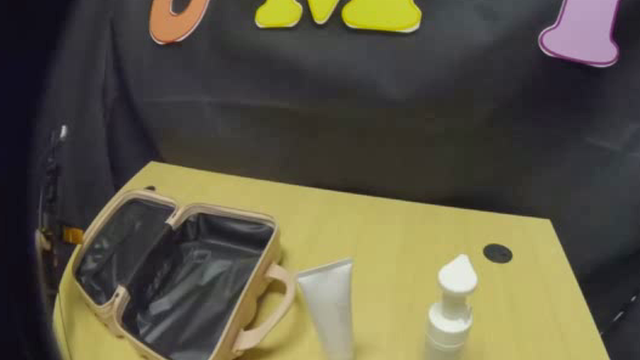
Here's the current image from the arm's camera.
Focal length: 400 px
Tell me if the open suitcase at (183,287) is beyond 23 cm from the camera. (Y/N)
Y
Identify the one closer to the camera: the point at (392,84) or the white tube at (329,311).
the white tube at (329,311)
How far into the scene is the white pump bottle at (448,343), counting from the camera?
33.0 cm
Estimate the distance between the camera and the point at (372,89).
71.6 cm
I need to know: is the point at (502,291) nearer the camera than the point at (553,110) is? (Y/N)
Y
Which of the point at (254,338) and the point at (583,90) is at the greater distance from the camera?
the point at (583,90)
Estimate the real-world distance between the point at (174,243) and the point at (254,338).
21.7 cm
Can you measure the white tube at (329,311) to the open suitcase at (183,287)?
24.9 cm
